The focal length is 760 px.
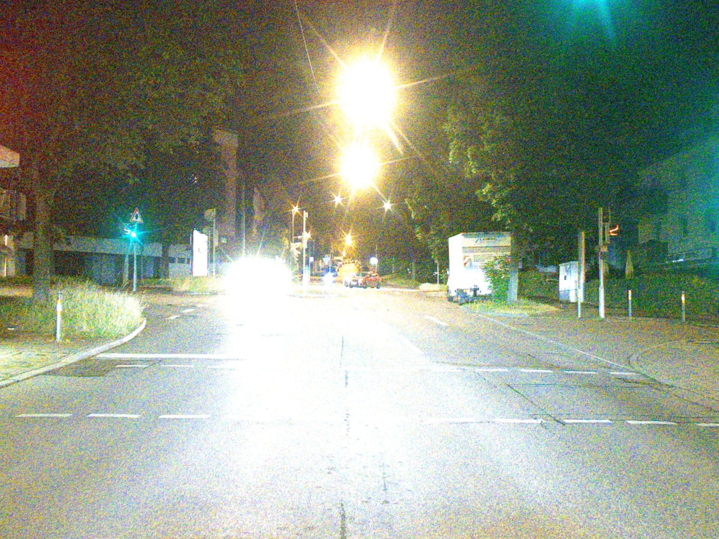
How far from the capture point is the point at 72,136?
2043 cm

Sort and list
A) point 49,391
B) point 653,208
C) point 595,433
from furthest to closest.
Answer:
point 653,208 > point 49,391 > point 595,433

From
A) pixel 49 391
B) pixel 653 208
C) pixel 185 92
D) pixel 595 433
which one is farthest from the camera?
pixel 653 208

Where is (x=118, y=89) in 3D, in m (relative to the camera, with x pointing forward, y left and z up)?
(16.86, 5.37, 3.81)

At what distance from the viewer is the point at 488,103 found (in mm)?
30827

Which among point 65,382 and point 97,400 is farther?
point 65,382

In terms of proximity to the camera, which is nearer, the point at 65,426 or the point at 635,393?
the point at 65,426

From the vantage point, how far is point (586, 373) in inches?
455

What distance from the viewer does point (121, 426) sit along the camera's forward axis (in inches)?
283

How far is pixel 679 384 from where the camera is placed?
416 inches

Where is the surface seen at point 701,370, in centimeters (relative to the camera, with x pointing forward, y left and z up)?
(1169, -532, -149)

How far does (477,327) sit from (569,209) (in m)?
8.75

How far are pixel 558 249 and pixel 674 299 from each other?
26761mm

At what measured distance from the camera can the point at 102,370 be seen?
11325 millimetres

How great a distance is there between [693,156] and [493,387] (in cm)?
3574

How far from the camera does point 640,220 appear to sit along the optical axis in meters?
48.3

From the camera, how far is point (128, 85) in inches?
678

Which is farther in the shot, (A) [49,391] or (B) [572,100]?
(B) [572,100]

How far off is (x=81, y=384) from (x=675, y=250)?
131 ft

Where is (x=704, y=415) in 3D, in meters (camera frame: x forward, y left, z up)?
(8.34, -3.82, -1.55)

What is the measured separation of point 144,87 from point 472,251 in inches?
709

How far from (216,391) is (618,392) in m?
5.14

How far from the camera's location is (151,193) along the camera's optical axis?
50106mm
